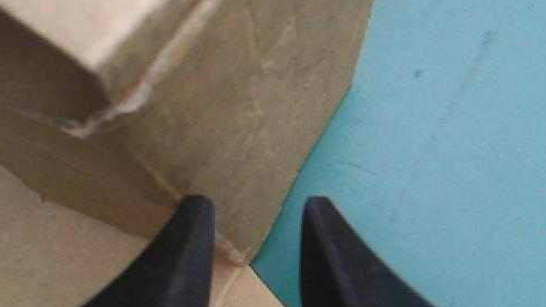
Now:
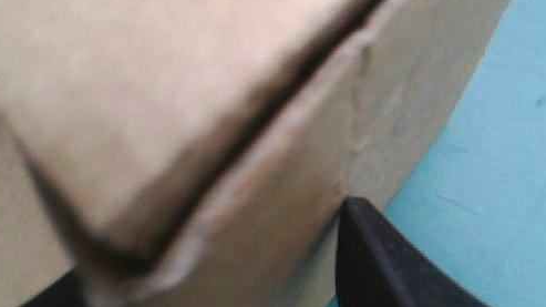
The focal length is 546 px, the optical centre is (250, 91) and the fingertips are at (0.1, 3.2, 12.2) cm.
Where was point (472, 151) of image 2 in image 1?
[366, 120]
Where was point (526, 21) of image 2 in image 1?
[400, 6]
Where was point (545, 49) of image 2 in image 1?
[418, 29]
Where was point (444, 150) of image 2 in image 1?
[343, 121]
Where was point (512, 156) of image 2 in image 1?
[398, 122]
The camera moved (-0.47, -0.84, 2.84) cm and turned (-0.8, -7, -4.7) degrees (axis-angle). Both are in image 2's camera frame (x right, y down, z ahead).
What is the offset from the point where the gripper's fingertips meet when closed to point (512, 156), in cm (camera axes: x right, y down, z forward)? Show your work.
Match in image 1: (398, 122)
Lens distortion: too large to triangulate
Depth ≈ 22.3 cm
Right of the camera = (x − centre x) × depth ÷ focal length = (512 − 250) × 22.3 ÷ 546 = 10.7 cm
Down from the camera = (y − centre y) × depth ÷ focal length = (156 − 91) × 22.3 ÷ 546 = 2.7 cm
Offset = (right, down, depth) − fingertips = (10.7, 2.7, 22.3) − (0.1, 3.2, 12.2) = (10.6, -0.5, 10.1) cm
Between the fingers? no
